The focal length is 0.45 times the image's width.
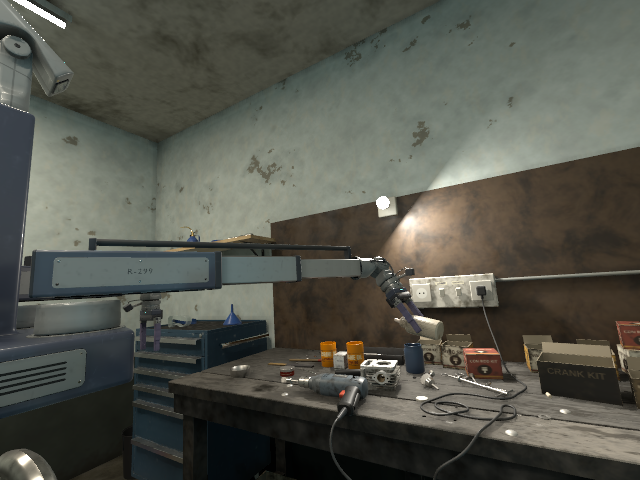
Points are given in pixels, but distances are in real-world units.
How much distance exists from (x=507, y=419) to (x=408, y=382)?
36.9cm

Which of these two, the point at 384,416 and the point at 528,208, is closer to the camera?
the point at 384,416

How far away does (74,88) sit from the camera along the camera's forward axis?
2.059 meters

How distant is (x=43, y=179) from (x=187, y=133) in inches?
41.76

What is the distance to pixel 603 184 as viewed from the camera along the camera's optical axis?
45.71 inches

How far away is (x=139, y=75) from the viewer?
6.483ft

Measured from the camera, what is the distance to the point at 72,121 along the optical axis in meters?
2.282

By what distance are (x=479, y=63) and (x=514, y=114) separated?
0.320 metres

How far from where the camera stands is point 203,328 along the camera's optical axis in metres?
1.770

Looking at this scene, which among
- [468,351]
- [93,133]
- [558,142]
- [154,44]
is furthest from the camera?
[93,133]

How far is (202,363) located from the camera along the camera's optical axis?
1560 mm

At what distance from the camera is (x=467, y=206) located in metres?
1.401

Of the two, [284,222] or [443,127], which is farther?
[284,222]

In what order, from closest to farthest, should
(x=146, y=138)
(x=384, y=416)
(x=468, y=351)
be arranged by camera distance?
(x=384, y=416)
(x=468, y=351)
(x=146, y=138)

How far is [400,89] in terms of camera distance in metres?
1.643

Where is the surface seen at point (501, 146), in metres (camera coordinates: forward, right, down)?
(1.364, 0.822, -0.424)

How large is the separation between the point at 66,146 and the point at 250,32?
1.646 m

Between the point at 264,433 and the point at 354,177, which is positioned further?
the point at 354,177

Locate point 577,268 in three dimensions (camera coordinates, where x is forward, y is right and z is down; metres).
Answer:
(1.176, 1.005, 0.111)

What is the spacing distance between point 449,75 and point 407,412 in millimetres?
1528

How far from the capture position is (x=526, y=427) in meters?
0.713

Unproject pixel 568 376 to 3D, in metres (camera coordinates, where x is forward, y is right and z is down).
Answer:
(0.869, 0.717, 0.394)

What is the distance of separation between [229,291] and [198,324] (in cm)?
29.4
